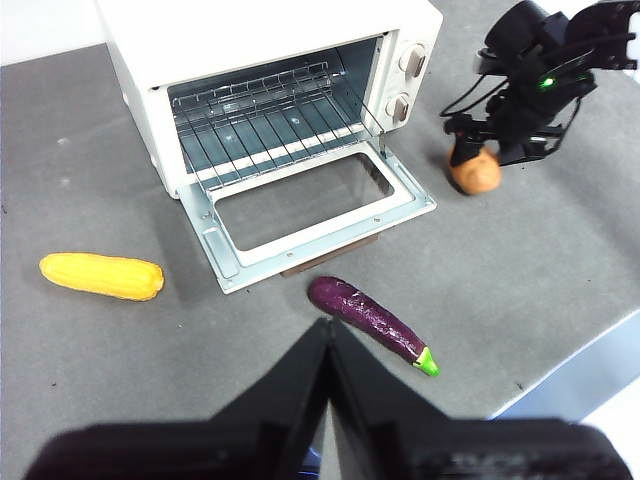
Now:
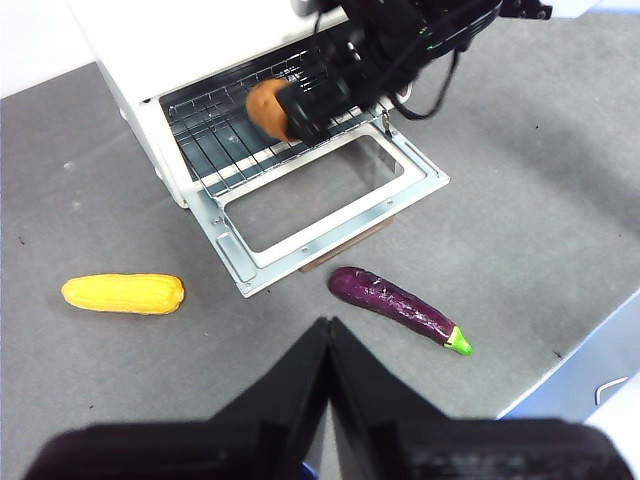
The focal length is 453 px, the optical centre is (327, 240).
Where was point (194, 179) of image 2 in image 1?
[189, 171]
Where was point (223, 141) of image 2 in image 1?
[222, 139]
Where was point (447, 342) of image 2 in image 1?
[416, 361]
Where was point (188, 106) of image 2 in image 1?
[192, 100]
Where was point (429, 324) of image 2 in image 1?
[401, 342]
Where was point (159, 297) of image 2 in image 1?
[138, 283]
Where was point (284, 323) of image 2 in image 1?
[259, 324]
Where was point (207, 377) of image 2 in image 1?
[175, 368]
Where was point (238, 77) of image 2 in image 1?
[245, 79]
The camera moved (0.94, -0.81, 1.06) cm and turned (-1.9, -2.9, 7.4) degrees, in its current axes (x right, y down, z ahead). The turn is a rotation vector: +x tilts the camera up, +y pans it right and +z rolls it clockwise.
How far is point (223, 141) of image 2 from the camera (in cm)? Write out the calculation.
In image 1: (222, 139)
Lens distortion: small
With the camera's turn undone = (222, 139) rotated by (1.9, 2.9, -7.4) degrees = (232, 137)
Shift in x = 232 − 223 = 9 px, too small to triangulate
Estimated depth ≈ 62.5 cm
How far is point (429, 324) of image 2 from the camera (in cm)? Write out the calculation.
In image 1: (401, 342)
Lens distortion: small
With the camera's turn undone = (401, 342) rotated by (1.9, 2.9, -7.4) degrees = (436, 315)
Shift in y = 315 − 324 = -9 px, too small to triangulate
Estimated depth ≈ 47.9 cm
